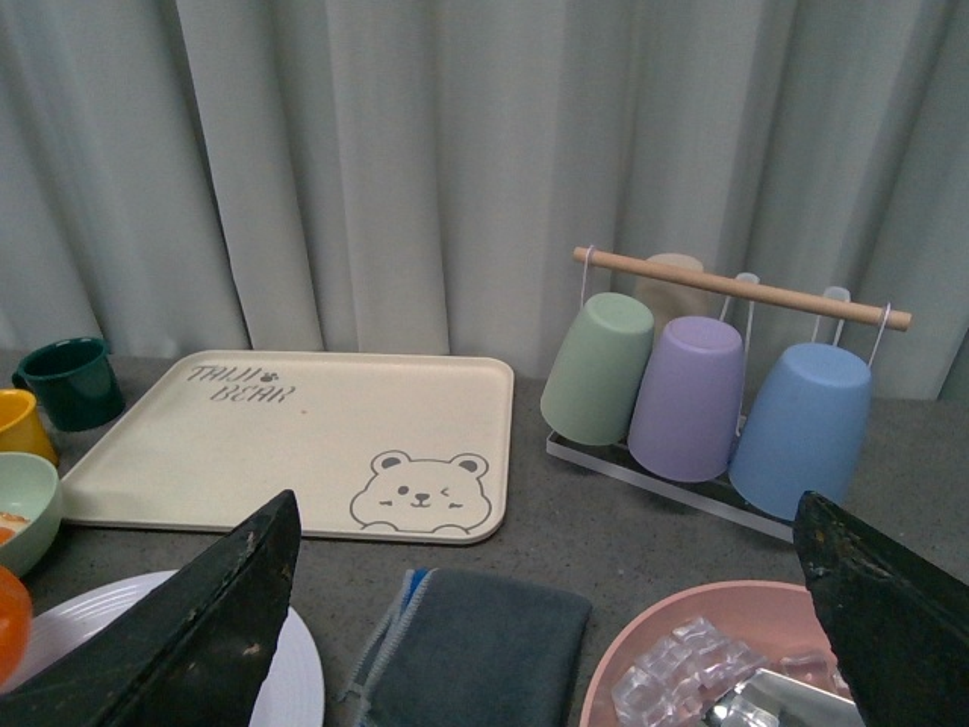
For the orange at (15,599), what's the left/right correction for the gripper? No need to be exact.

That's 29 cm left.

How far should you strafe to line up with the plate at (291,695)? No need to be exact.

Estimate: 12 cm left.

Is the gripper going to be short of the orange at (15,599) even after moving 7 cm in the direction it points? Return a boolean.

true

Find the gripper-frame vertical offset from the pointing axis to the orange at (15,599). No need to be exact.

Nudge it 22 cm down.

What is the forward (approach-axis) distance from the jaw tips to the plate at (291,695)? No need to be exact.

Estimated 13 cm.

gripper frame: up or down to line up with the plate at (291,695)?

Move the gripper down.

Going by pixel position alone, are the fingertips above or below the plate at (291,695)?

In the image, the fingertips are above the plate at (291,695).

